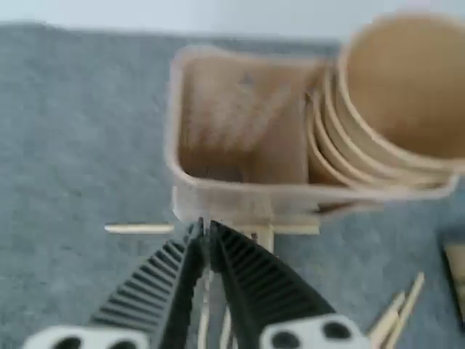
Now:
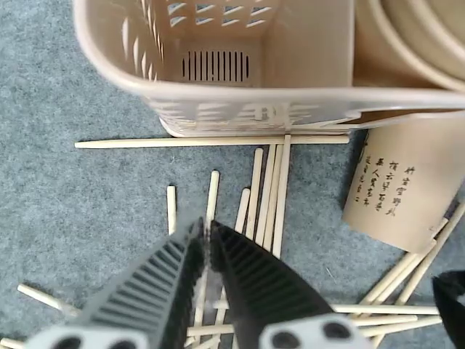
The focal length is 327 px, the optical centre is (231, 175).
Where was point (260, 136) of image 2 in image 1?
[250, 225]
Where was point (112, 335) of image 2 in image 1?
on the gripper
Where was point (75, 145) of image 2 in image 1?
[105, 226]
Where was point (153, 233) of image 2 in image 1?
hidden
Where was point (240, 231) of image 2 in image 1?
hidden
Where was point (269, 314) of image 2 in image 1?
on the gripper
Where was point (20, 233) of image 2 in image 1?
[47, 301]
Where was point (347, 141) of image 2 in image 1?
[317, 231]
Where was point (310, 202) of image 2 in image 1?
hidden
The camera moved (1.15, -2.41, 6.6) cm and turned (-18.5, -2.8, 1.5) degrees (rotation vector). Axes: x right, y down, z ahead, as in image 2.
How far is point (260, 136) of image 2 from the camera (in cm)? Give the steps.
Same point in image 1: (250, 225)
Lens distortion: small
Without the rotation = (250, 225) rotated by (18.5, 2.8, -1.5) degrees = (266, 118)
Disparity in y = 118 - 136 = -18 px
Pixels from centre = 118 - 175 = -57 px
Depth = (focal length * move down - pixels from centre * move ahead) / disparity = (327 * (-2.41) - (-57) * 6.6) / (-18) = (-788.07 - (-376.2)) / (-18) = -411.87 / (-18) = 22.9 cm
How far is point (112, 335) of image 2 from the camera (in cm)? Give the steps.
Same point in image 1: it moves with the camera, so can't triangulate
Depth by eye ~ 7.2 cm
